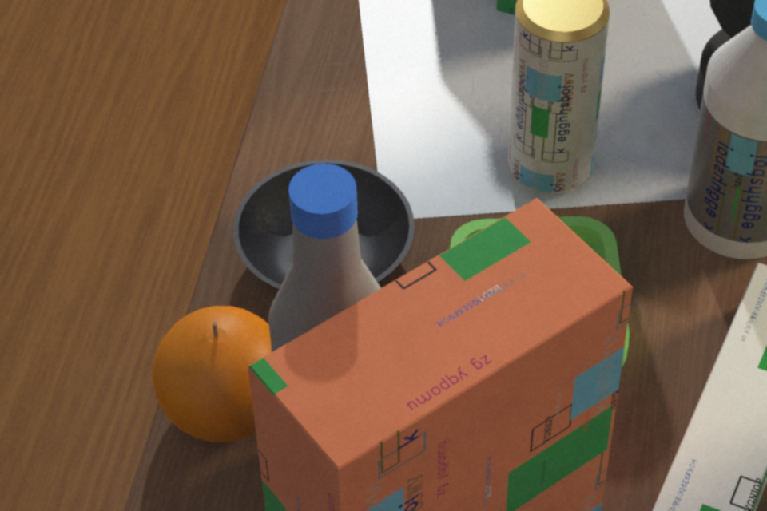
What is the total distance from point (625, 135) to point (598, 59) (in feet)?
0.390

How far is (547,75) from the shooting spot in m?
1.037

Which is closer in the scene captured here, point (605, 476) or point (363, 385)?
point (363, 385)

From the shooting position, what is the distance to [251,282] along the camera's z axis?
3.532 feet

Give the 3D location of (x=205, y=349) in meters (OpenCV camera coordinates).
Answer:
(-0.093, 0.049, 0.961)

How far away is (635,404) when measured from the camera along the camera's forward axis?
3.333ft

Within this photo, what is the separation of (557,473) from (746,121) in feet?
0.780

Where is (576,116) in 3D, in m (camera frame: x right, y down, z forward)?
(0.112, -0.081, 1.064)

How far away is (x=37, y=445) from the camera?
6.467ft

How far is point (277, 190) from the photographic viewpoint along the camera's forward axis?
109.6 cm

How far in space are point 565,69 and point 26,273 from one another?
1217mm

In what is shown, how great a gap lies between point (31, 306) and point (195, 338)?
1.169 meters

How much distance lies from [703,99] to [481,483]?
29.8 cm

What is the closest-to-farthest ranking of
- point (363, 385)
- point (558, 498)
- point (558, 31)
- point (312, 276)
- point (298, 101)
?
1. point (363, 385)
2. point (312, 276)
3. point (558, 498)
4. point (558, 31)
5. point (298, 101)

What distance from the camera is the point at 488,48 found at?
120.1cm

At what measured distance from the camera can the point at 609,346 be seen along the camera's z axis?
837mm

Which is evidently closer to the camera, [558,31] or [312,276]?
[312,276]

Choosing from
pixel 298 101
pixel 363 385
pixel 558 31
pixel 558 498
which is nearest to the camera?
pixel 363 385

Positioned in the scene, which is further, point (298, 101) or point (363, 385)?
point (298, 101)

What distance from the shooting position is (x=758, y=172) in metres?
1.024

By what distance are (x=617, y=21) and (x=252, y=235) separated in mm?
306

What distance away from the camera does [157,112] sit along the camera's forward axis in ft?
7.516

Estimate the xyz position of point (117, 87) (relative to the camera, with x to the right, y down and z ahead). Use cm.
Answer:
(-33.8, -21.3, 232.1)
